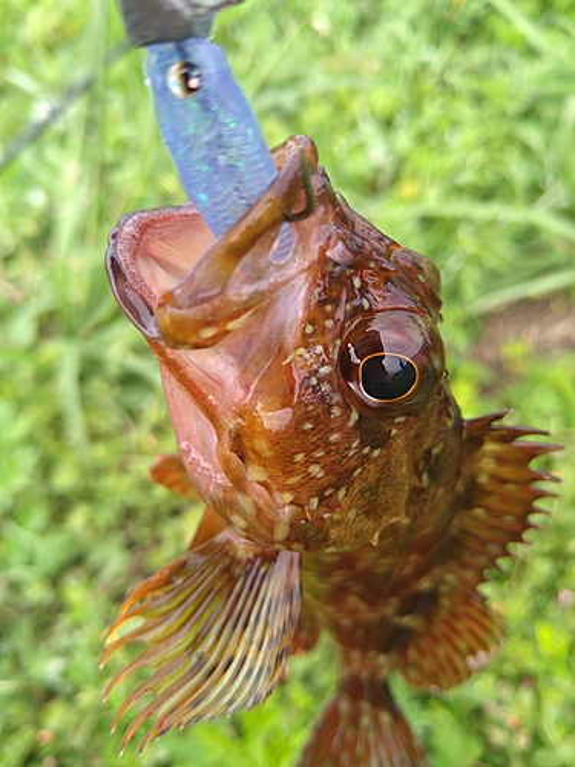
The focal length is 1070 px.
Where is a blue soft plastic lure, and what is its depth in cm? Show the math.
Position in the image: (210, 132)
Edges: (174, 43), (284, 253)
Size in pixels = √((284 − 174)² + (253 − 43)²) = 237 px
Real size ≈ 3.0 cm
Depth = focal length × real size ÷ size in pixels = 1070 × 3.0 ÷ 237 = 13.5 cm
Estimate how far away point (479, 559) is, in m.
0.200
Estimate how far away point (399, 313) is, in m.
0.152
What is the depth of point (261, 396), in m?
0.153
